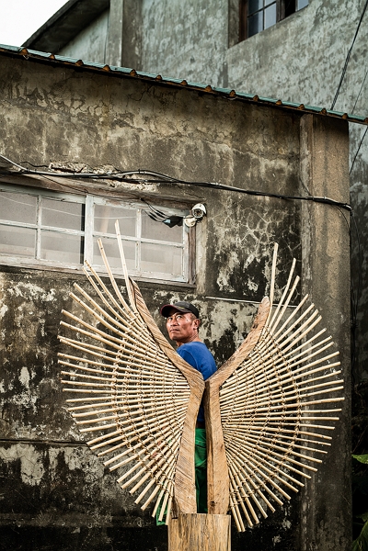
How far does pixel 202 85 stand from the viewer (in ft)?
26.2

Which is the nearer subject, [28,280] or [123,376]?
[123,376]

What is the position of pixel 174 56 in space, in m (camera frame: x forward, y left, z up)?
(13.45, 0.14, 3.22)

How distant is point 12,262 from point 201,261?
67.7 inches

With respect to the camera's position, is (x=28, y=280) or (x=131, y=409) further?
(x=28, y=280)

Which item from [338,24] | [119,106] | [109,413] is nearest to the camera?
[109,413]

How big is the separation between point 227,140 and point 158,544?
369 cm

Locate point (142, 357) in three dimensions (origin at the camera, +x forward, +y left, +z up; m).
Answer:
(4.95, 0.23, -0.44)

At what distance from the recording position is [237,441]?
505cm

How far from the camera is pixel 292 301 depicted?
28.1ft

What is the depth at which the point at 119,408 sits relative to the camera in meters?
4.81

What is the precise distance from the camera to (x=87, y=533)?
7449mm

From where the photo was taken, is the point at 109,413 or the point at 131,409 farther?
the point at 109,413

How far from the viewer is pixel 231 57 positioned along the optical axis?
1262 centimetres

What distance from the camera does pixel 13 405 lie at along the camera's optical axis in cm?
734

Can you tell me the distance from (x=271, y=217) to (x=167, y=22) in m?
5.98

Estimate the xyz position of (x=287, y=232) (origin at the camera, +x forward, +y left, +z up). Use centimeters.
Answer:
(869, -98, 40)

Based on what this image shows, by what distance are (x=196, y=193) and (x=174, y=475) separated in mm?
3923

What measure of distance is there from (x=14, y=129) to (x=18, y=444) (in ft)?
8.56

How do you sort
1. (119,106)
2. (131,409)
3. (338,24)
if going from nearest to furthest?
1. (131,409)
2. (119,106)
3. (338,24)

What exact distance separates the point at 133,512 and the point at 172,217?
2619 mm

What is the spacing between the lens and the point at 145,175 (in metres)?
8.18

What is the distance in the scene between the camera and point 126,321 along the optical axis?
16.4ft
